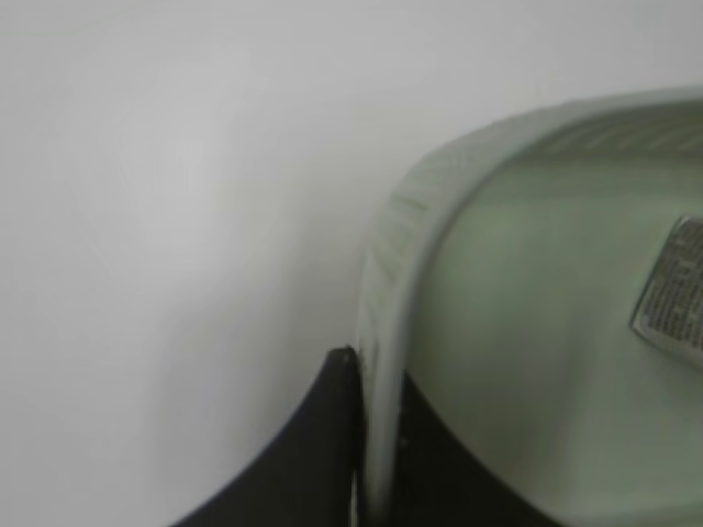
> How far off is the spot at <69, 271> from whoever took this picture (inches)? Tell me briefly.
Close to 8.0 inches.
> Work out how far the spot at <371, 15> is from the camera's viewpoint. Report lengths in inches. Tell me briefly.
Looks like 8.4 inches.
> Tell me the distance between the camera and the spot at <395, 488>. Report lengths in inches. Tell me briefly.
Around 2.8 inches.
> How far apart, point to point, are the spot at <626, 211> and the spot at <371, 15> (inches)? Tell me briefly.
About 4.8 inches, straight-line.
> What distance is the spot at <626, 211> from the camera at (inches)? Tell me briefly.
Depth: 7.8 inches.
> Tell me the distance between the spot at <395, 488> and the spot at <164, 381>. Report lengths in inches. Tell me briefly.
Estimated: 6.4 inches.
